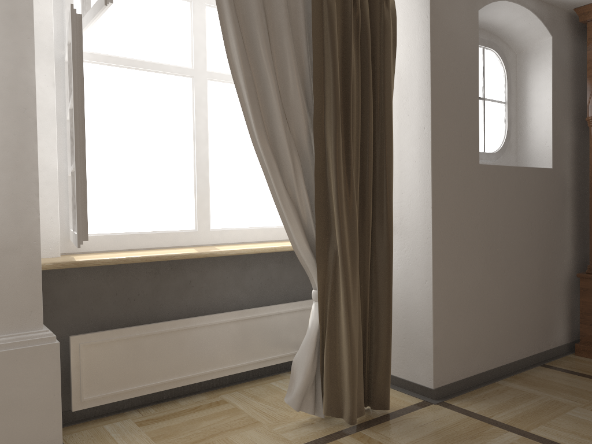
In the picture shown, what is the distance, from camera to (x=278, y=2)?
228cm

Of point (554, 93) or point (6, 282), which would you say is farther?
point (554, 93)

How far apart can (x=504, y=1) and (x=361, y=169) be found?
1.46m

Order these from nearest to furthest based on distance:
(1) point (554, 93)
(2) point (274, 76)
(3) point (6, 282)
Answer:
(3) point (6, 282) < (2) point (274, 76) < (1) point (554, 93)

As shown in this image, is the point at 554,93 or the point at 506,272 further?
the point at 554,93

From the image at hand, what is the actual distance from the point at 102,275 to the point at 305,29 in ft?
5.05

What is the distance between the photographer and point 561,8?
3.38 metres

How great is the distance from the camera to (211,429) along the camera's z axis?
7.78ft

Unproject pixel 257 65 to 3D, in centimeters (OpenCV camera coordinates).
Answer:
(-17, -69, 225)

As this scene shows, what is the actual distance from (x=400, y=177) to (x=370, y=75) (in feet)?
1.96

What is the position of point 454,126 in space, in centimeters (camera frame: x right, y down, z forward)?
(85, -51, 274)

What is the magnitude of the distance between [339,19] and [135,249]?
1577mm

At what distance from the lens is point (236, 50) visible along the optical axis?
2.14m

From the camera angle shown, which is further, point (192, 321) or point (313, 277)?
point (192, 321)

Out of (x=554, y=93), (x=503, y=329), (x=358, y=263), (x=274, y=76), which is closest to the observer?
(x=274, y=76)

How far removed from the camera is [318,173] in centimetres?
235

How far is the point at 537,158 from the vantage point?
11.3ft

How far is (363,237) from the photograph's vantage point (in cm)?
256

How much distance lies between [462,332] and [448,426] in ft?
1.96

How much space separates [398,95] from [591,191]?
1555mm

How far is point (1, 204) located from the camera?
1.97 m

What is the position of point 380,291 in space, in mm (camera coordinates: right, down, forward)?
(419, 347, 2552)

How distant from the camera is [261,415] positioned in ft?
8.26
